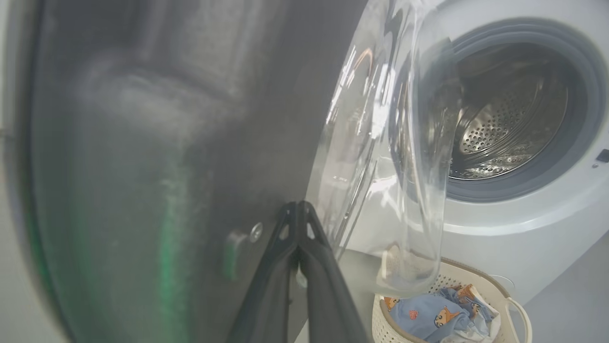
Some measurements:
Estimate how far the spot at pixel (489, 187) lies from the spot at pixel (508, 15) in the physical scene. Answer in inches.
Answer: About 12.4 inches.
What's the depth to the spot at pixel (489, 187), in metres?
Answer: Somewhere near 0.476 metres.
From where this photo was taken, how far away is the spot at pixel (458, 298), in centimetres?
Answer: Around 49.8 centimetres.
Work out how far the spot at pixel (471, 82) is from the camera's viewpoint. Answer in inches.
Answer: Roughly 15.8 inches.
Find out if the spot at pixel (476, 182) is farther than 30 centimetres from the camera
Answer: yes
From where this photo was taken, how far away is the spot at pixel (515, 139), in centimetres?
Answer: Approximately 42.9 centimetres.
